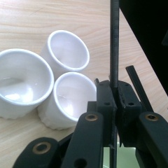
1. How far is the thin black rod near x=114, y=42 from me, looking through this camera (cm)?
Around 9.1 centimetres.
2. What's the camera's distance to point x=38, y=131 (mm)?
Around 211 millimetres.
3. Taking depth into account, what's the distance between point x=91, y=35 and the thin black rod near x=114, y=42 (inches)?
Around 11.1 inches.
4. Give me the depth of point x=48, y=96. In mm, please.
Around 165 millimetres.
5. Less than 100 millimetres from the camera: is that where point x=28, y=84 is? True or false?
False.
